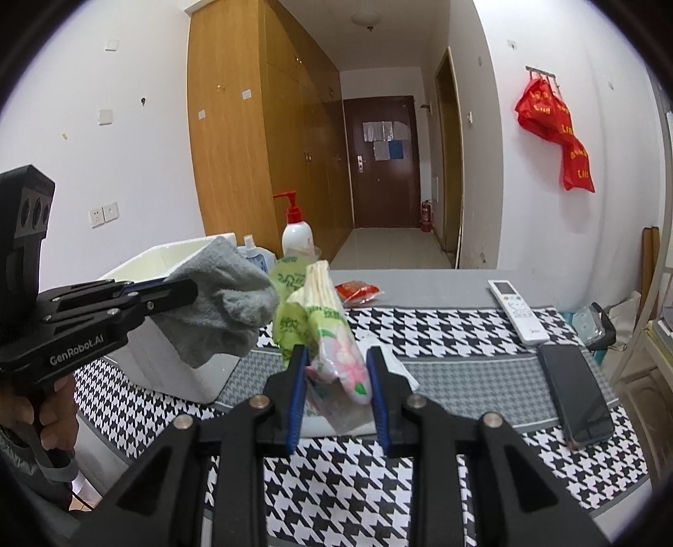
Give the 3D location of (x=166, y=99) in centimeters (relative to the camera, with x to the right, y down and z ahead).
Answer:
(-107.0, -117.3, 102.0)

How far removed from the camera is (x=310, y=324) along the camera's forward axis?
0.361 feet

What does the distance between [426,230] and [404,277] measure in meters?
3.270

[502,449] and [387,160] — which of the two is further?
[387,160]

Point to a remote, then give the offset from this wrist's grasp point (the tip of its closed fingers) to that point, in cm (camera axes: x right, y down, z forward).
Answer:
(520, 312), offset (28.4, 0.3, 19.8)

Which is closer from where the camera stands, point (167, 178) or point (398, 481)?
point (398, 481)

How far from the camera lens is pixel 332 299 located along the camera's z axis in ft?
0.381

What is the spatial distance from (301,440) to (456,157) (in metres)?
2.774

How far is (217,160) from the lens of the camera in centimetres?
137.5

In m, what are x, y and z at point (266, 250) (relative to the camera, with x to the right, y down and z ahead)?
(-0.419, -0.213, 1.498)

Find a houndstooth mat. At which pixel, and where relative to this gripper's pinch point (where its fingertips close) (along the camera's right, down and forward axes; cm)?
(442, 328), offset (15.4, 2.6, 22.6)

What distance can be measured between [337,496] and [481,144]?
1710 millimetres

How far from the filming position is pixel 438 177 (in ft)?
9.077

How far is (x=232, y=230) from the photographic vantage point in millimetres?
1587

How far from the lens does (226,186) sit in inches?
56.98

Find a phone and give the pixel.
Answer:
(574,396)

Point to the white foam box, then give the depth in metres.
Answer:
(168,261), 0.356 metres

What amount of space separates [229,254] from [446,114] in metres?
2.799

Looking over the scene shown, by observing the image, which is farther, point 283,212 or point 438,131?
point 438,131

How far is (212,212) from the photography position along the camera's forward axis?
1552 millimetres

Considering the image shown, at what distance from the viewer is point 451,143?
215.6 centimetres
